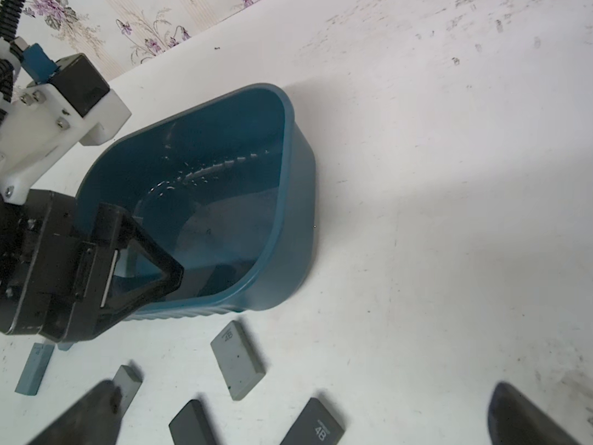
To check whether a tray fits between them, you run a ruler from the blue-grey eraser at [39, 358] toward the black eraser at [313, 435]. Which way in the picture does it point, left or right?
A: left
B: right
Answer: B
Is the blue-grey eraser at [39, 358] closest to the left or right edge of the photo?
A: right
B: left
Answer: B
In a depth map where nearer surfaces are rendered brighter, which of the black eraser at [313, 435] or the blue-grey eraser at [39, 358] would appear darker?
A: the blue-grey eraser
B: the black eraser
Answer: A
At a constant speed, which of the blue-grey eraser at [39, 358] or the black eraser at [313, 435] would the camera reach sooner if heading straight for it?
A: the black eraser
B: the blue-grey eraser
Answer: A
